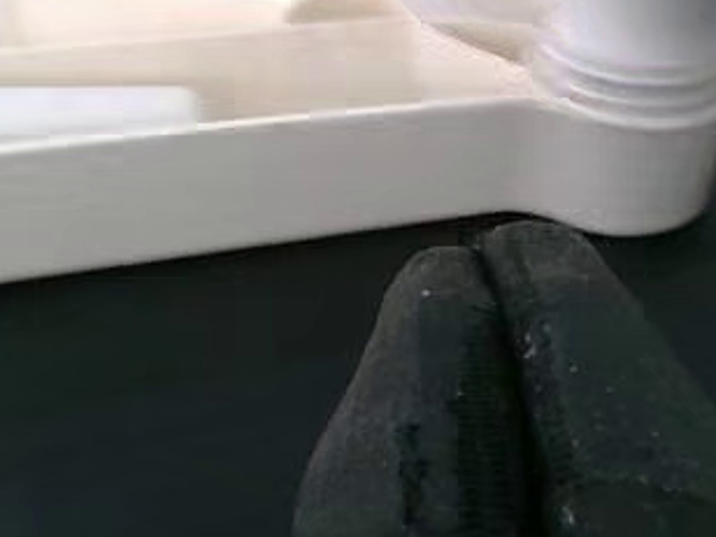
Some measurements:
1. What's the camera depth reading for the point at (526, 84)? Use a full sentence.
In camera coordinates, the point at (526, 84) has a depth of 23.9cm.
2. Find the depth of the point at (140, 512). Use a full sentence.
Relative to the camera, the point at (140, 512) sits at a depth of 17.9cm.
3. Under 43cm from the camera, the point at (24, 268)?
Yep
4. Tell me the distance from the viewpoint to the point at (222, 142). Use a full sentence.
The depth at the point at (222, 142) is 21.6cm.
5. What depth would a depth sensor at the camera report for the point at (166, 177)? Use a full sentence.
In this image, the depth of the point at (166, 177) is roughly 21.8cm.
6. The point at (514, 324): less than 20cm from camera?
Yep
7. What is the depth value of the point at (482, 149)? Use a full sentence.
By my estimate, the point at (482, 149) is 23.7cm from the camera.
